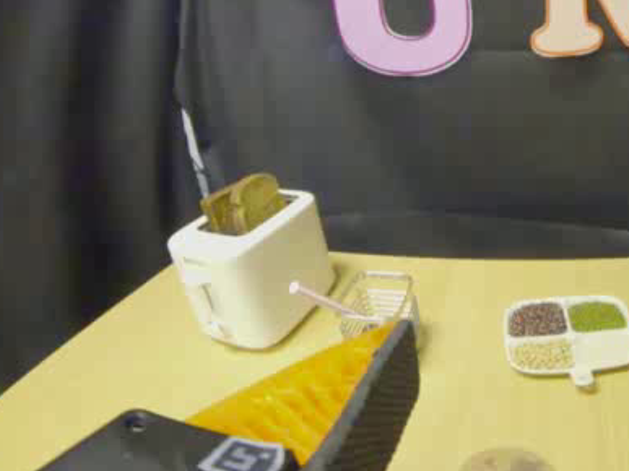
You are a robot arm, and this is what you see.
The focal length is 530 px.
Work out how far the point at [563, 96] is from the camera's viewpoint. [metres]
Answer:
~0.755 metres
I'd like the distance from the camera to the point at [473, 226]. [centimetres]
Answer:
~92.5 centimetres
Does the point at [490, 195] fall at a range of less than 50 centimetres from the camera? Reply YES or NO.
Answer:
NO
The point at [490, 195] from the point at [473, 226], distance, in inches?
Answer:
~2.9 inches
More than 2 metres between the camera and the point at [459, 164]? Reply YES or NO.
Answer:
NO
